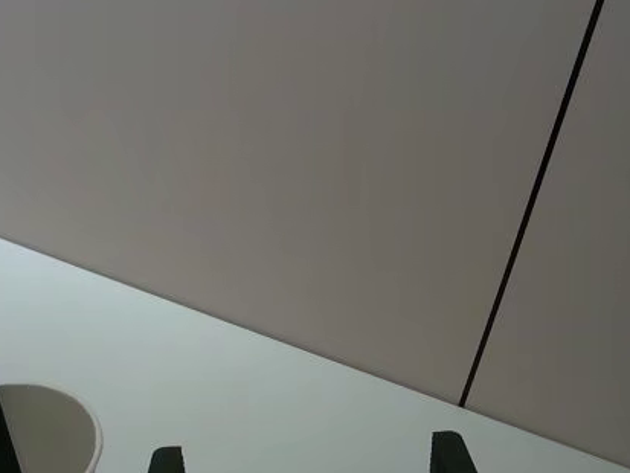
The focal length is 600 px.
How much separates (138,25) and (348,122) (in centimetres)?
18.5

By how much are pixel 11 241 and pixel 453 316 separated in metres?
0.456

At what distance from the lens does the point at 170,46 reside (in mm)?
471

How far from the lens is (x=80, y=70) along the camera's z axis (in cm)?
51.1

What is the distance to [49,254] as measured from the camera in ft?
1.991

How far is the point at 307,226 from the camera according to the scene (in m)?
0.485

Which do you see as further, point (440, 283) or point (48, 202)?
point (48, 202)

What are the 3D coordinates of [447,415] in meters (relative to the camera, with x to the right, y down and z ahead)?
(0.107, 0.145, 0.480)

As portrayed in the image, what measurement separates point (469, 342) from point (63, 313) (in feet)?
1.153

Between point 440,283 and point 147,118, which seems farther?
point 147,118

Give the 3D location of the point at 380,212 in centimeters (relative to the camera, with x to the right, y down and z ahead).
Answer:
(4.9, -1.7, 45.5)

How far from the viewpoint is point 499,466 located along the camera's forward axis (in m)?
0.444

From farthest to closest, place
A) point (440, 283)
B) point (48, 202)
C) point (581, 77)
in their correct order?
point (48, 202)
point (440, 283)
point (581, 77)

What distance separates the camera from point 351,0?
0.407 m

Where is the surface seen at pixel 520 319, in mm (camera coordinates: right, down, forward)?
(151, 61, 441)

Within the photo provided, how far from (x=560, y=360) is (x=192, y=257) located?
1.037 feet

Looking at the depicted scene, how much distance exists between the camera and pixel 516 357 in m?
0.454

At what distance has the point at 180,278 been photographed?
555mm

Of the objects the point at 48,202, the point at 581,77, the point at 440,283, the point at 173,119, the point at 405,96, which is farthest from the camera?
the point at 48,202

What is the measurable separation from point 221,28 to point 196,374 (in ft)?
0.888

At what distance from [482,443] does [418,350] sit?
0.087m

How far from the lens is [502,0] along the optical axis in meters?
0.373

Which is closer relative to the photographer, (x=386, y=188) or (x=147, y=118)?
(x=386, y=188)
